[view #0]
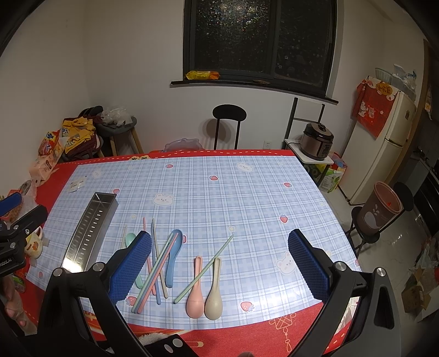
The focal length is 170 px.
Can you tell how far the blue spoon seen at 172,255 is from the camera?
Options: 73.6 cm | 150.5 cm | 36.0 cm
36.0 cm
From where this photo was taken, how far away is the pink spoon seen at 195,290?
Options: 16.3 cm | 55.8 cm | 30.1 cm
30.1 cm
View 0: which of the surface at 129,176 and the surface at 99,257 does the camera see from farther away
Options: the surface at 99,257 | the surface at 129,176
the surface at 129,176
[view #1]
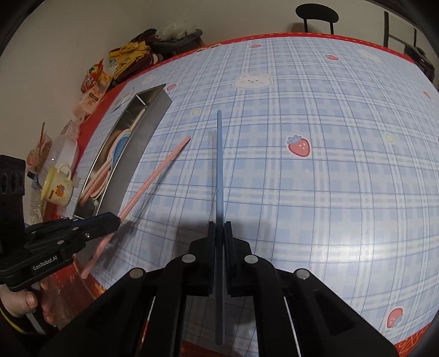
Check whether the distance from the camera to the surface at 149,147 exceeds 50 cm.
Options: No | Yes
No
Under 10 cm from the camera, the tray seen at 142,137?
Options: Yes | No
No
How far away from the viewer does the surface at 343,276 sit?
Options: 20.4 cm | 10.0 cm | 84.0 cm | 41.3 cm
10.0 cm
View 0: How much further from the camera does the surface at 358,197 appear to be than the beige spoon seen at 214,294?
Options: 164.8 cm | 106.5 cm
106.5 cm
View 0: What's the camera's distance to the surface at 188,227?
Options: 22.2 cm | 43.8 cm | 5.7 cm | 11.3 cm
43.8 cm
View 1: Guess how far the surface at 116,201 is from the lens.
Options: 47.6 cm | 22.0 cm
22.0 cm
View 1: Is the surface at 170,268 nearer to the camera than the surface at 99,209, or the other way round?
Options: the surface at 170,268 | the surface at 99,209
the surface at 170,268
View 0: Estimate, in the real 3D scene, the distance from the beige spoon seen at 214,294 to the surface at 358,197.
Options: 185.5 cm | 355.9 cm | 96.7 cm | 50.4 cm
185.5 cm
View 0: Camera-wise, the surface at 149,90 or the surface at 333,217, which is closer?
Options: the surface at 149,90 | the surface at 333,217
the surface at 333,217
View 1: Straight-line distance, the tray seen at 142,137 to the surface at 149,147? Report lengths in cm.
2.0 cm
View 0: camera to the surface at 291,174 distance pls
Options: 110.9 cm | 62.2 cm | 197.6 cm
62.2 cm
